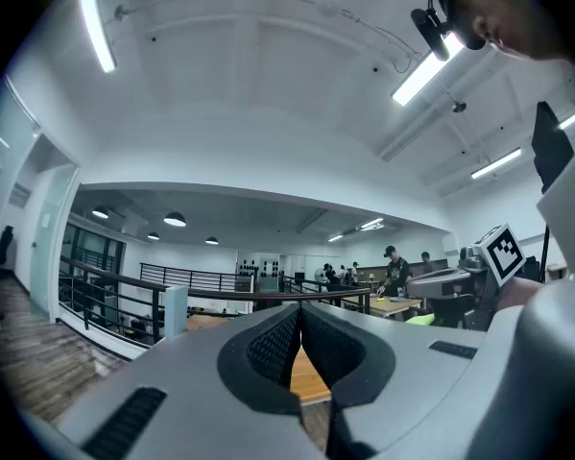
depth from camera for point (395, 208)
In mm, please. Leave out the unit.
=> 2178
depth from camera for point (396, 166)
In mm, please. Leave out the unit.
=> 2551
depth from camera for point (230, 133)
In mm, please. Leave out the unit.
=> 1823
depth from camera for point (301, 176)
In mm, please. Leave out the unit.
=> 1888
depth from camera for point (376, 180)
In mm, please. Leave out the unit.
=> 2266
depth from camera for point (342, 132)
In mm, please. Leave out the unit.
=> 2327
